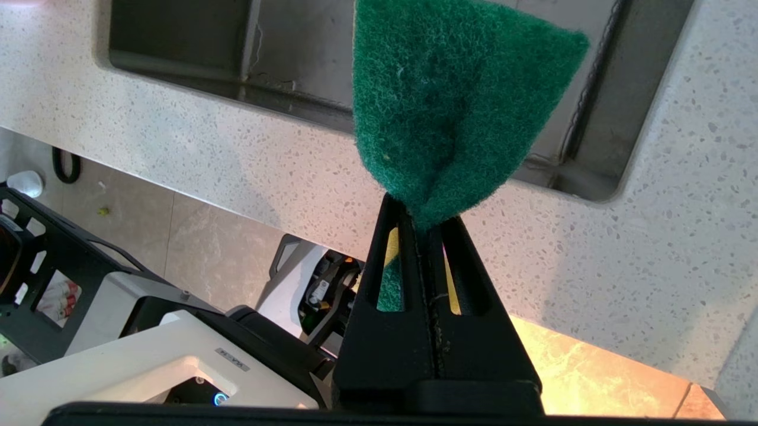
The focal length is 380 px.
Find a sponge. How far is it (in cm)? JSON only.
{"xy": [450, 100], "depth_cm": 9.9}
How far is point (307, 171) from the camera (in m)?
0.341
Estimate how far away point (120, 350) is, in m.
0.329
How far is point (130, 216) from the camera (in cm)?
167.7
